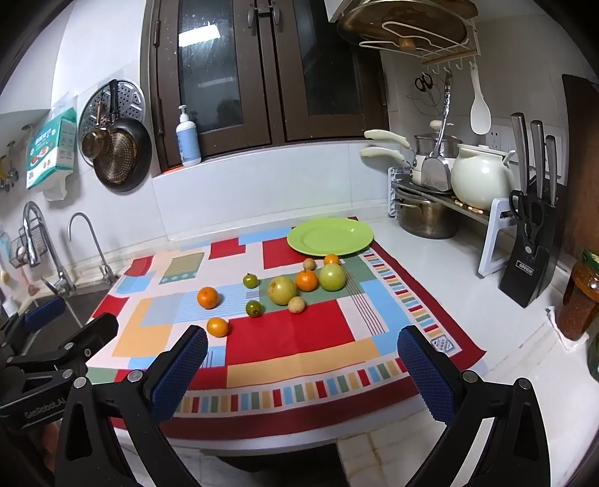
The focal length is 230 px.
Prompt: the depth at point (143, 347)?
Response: 313 millimetres.

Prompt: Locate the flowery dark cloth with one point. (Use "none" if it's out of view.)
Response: none

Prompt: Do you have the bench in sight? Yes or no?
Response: Yes.

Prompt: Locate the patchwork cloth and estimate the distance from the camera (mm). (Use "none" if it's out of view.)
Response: (292, 337), 327 millimetres

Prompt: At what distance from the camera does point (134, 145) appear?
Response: 450 millimetres.

